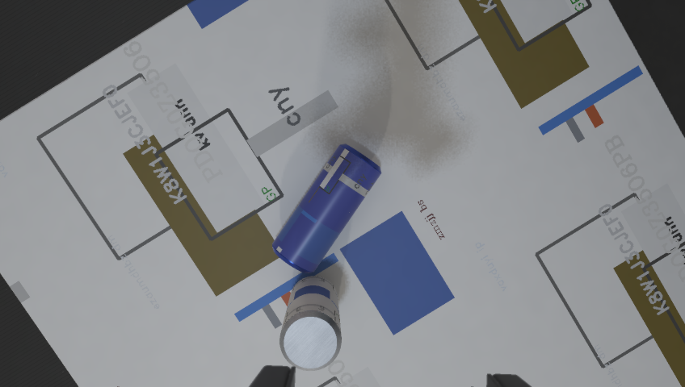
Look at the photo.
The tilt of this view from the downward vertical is 4 deg.
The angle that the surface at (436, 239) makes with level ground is 0 deg.
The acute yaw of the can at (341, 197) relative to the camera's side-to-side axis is 56 deg.
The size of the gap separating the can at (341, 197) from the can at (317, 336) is 0.9cm.
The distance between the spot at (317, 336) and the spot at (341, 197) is 14.1cm.
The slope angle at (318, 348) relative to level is 0 deg.
